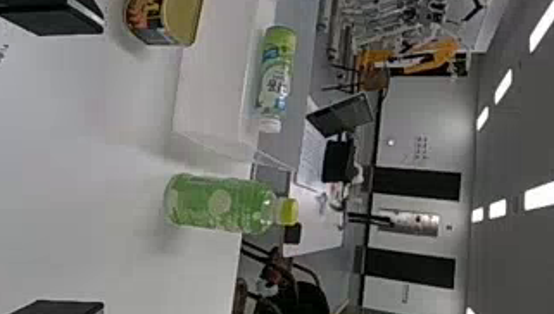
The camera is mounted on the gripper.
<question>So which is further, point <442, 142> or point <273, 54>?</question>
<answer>Point <442, 142> is farther.</answer>
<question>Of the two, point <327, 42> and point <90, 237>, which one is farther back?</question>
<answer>Point <327, 42> sits farther back.</answer>
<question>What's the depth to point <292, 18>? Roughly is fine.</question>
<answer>2 ft.</answer>
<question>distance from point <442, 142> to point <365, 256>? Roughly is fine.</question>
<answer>About 9 ft apart.</answer>
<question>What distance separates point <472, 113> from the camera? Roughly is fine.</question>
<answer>Maybe 24 ft.</answer>
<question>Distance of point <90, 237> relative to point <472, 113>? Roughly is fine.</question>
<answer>Roughly 26 ft in a straight line.</answer>
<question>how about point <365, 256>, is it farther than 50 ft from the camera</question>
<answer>no</answer>
